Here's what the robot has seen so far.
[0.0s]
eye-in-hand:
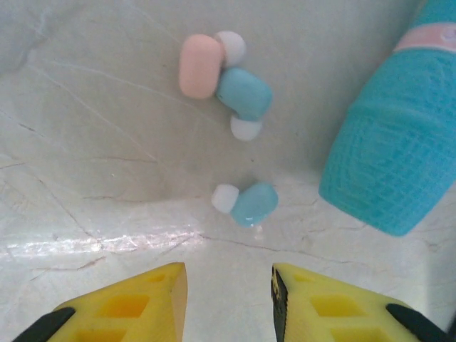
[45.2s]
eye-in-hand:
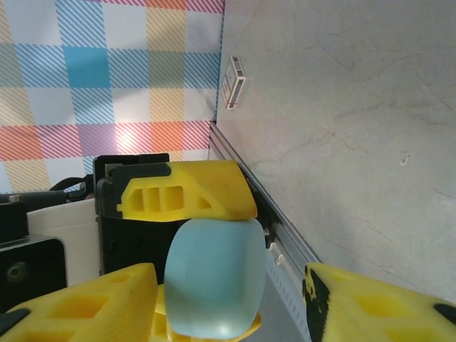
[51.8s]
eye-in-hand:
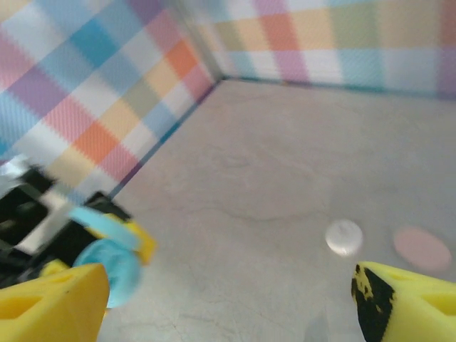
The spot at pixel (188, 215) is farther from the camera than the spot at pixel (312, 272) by 7.5 in.
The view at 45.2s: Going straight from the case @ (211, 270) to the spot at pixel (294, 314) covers 15.6 in.
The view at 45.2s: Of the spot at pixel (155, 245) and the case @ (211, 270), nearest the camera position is the case @ (211, 270).
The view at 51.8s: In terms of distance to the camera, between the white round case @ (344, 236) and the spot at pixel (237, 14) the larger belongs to the spot at pixel (237, 14).
